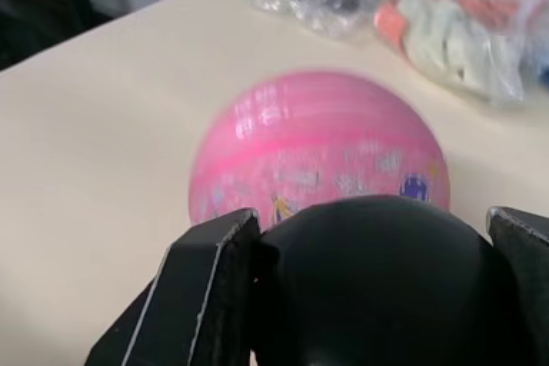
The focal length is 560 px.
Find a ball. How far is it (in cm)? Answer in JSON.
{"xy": [313, 137], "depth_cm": 33.0}
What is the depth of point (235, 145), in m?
0.345
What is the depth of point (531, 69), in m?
0.571
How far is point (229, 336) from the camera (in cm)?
7.4
